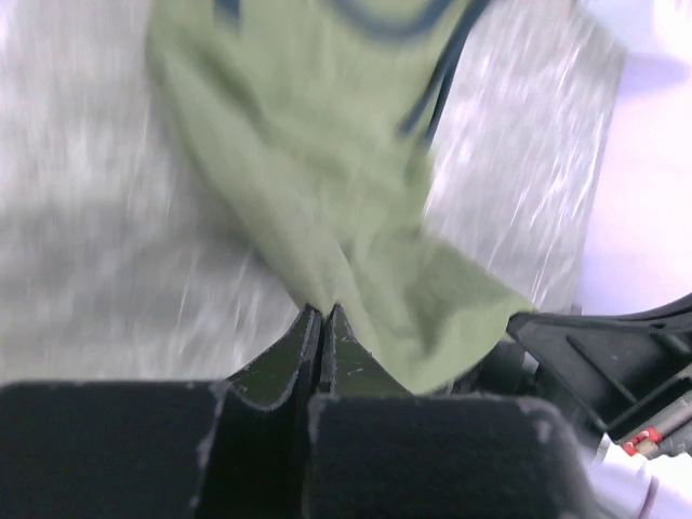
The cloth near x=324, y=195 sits 12.8 inches from the camera.
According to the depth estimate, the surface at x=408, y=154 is 14.9 inches from the camera.
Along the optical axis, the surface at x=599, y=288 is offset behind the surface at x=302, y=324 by 22.9 inches.
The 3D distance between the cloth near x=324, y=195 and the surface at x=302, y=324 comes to 8.6 inches.
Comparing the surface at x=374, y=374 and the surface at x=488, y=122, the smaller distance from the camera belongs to the surface at x=374, y=374.
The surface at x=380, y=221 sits 14.2 inches from the camera.
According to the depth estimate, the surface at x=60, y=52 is 8.4 inches from the camera.
